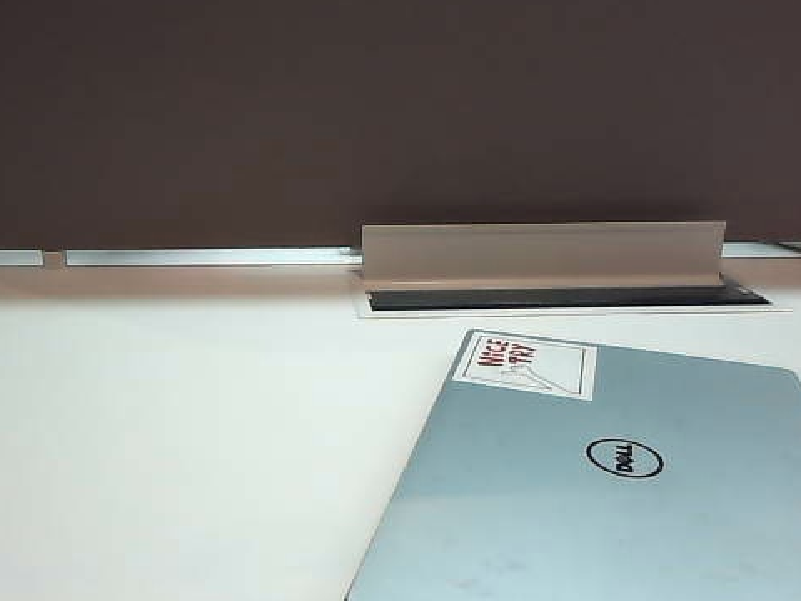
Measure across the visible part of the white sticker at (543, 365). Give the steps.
Physical size ≈ 9.2 cm
Edges: (464, 355), (595, 373)
Apparent size = sqrt((595 - 464)^2 + (373 - 355)^2) = 132 px
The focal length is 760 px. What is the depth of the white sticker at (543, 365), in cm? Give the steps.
Distance = focal length * physical size / apparent size = 760 * 9.2 / 132 = 53.0 cm
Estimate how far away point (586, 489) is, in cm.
40.1
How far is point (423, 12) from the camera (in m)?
0.711
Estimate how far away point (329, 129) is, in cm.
75.9
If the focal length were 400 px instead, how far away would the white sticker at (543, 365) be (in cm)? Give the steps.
Distance = focal length * physical size / apparent size = 400 * 9.2 / 132 = 27.9 cm
